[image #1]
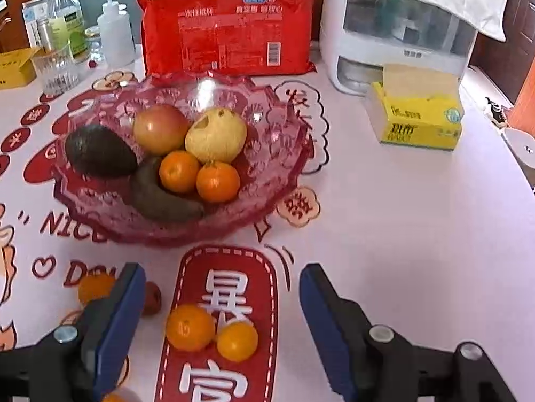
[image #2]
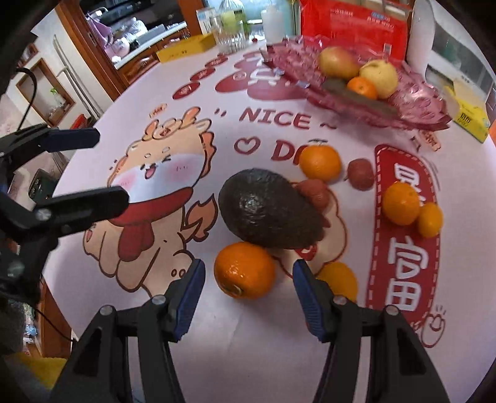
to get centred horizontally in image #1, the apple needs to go right.
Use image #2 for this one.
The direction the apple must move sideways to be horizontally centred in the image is left.
